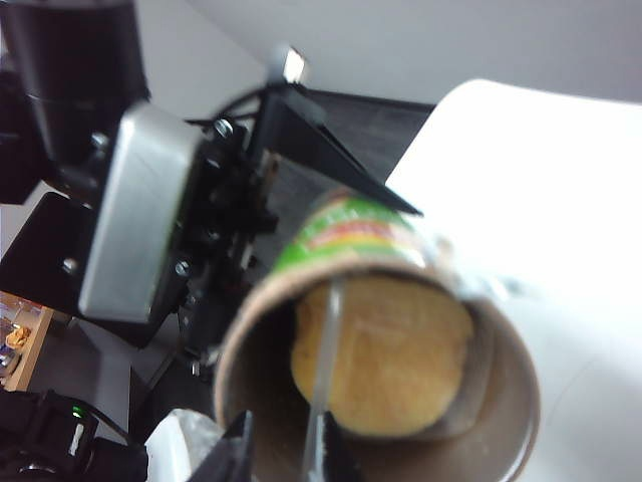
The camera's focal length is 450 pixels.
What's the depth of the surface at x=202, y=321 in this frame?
~0.247 metres
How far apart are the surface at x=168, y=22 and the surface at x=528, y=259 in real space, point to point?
~2.612 metres
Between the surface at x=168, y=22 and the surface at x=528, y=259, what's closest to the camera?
the surface at x=528, y=259
